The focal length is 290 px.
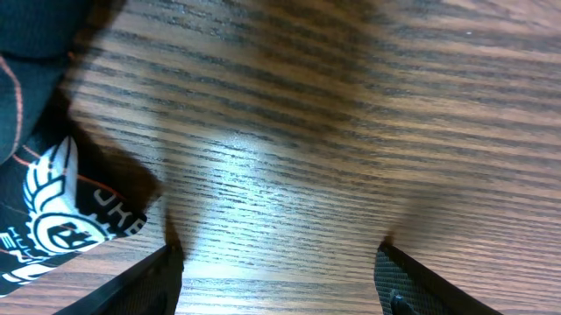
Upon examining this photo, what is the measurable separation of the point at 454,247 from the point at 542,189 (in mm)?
30

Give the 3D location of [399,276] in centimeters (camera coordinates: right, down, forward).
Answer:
(3.3, 3.3, 7.8)

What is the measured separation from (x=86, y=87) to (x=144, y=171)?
0.025 metres

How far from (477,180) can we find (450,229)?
0.020 meters

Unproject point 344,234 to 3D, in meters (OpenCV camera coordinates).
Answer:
(0.021, 0.025, 0.091)

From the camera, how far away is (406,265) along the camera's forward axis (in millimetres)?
76

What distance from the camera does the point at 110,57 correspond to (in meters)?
0.060

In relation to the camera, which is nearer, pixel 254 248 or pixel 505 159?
pixel 505 159

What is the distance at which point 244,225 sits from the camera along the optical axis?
3.49 inches

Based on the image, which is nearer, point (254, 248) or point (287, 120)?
point (287, 120)

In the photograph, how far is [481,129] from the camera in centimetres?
6.9

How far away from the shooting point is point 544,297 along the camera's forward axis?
0.362ft

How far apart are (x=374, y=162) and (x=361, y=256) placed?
4.0cm

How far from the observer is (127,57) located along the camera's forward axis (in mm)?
60

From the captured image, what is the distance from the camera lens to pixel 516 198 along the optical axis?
82 mm

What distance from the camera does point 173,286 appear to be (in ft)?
0.290

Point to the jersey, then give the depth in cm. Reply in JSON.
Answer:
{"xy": [53, 201], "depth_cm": 6.5}
